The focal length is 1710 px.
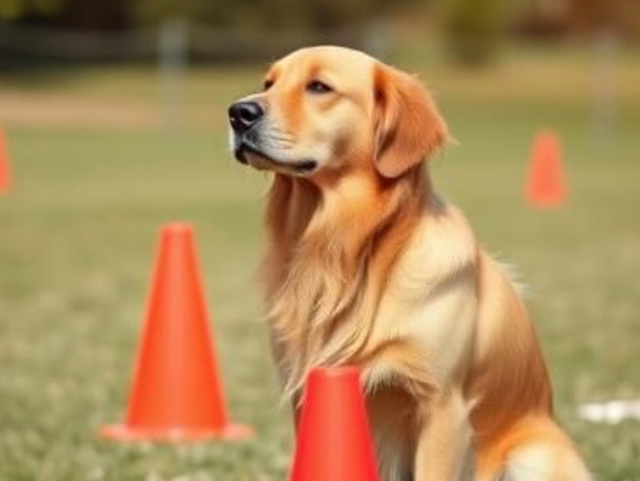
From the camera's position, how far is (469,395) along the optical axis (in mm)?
4090

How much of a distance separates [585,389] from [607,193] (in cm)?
1127

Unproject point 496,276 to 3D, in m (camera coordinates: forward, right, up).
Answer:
(4.29, 0.44, -0.09)

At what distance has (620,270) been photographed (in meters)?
11.3

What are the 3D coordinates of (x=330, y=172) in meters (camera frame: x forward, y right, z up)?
(4.08, 0.02, 0.16)

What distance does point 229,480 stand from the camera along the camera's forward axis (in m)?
5.46

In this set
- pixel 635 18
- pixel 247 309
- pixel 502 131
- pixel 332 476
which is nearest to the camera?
pixel 332 476

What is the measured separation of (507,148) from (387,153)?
2319cm

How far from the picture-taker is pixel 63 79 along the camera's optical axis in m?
41.4

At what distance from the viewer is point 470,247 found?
413 centimetres

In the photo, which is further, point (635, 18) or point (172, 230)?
point (635, 18)

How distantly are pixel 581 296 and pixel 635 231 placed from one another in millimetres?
4151

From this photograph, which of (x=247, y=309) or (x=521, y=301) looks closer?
(x=521, y=301)

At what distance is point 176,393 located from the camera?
6174 mm

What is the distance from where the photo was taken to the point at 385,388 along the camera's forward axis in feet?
13.1

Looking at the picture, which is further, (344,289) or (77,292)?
(77,292)

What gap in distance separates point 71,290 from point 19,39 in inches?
1459

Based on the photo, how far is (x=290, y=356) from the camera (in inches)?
162

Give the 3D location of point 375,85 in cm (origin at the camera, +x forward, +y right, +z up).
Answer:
(411, 13, 37)

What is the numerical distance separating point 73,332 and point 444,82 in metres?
35.5

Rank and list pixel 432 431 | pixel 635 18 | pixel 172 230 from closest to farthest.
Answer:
pixel 432 431
pixel 172 230
pixel 635 18

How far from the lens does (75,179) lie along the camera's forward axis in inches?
751

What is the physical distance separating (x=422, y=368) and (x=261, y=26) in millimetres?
43606
